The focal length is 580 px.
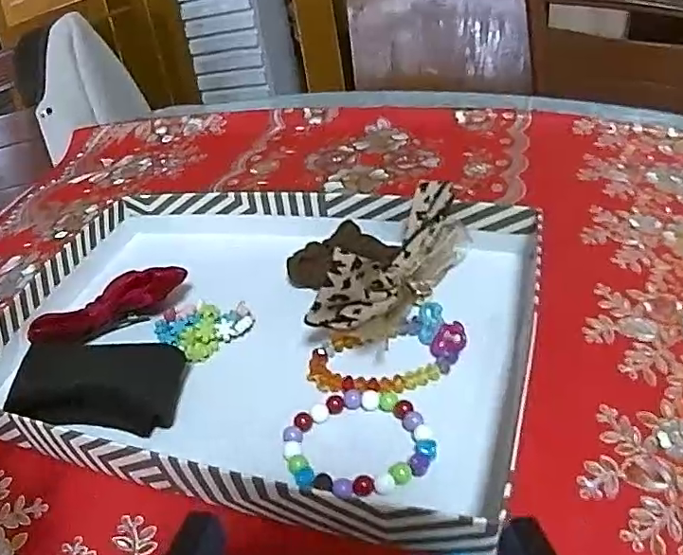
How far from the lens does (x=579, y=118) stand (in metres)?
0.553

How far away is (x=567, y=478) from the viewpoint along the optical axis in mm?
236

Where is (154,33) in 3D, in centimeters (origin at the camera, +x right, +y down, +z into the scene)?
(-42.8, -58.1, 122.3)

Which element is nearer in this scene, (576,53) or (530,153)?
(530,153)

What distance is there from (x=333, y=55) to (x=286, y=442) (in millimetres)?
1068

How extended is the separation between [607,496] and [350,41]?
110.8 centimetres

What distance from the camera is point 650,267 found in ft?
1.161

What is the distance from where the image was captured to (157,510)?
0.253m

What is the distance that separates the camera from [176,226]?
0.458 m

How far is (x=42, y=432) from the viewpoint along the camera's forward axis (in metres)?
0.261

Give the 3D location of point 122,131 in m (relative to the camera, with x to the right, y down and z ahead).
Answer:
(-0.282, -0.198, 0.705)

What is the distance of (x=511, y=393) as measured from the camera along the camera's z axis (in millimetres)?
275

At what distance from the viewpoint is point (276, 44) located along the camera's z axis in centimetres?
126.9

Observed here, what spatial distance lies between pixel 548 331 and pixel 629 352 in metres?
0.049

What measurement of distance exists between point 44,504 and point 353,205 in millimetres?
272

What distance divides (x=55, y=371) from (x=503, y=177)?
372 mm

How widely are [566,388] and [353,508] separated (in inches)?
5.44

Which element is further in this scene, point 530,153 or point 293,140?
point 293,140

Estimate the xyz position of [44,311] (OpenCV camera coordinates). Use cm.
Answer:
(-21.5, 1.7, 38.2)

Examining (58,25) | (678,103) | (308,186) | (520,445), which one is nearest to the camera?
(520,445)

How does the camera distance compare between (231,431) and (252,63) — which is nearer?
(231,431)

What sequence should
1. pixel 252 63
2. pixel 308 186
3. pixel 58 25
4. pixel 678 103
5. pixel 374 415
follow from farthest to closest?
pixel 252 63 > pixel 58 25 > pixel 678 103 > pixel 308 186 > pixel 374 415

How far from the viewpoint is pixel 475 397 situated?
0.281 metres
